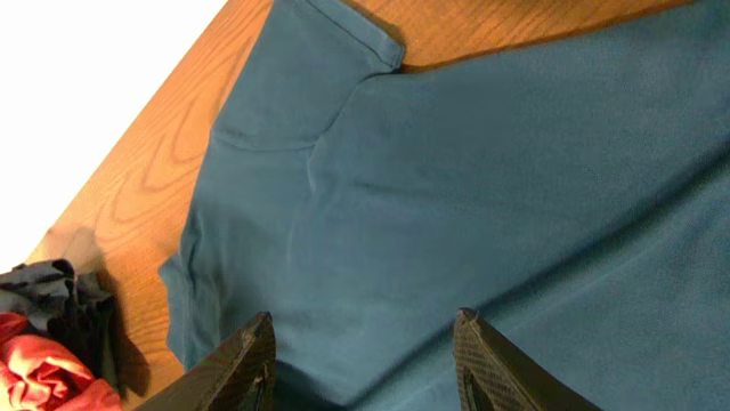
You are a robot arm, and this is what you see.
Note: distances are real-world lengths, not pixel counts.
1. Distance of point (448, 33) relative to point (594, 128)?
~0.131 m
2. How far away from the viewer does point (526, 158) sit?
It's 0.267 m away.
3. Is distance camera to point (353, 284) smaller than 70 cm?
Yes.
